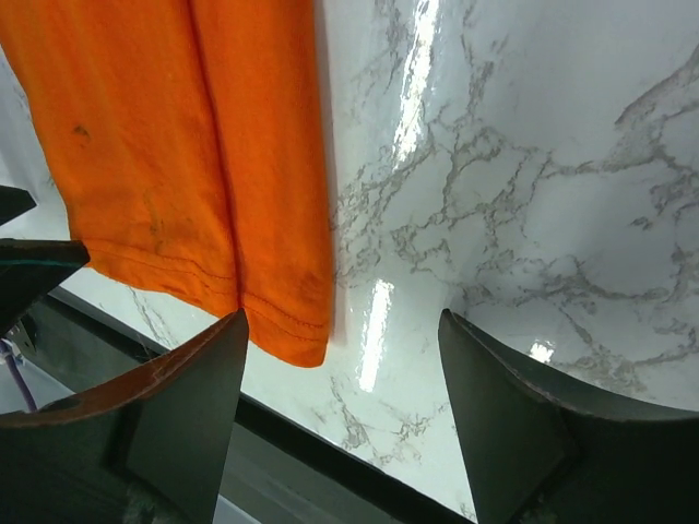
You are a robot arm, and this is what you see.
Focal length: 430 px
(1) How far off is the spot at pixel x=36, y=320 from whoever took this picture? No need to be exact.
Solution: Roughly 367 millimeters.
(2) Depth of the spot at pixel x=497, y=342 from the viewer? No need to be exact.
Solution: Roughly 112 millimeters.
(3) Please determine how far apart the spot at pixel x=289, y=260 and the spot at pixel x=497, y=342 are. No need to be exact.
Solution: Roughly 81 millimeters.
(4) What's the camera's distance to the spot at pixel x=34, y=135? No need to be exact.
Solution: Roughly 227 millimeters.
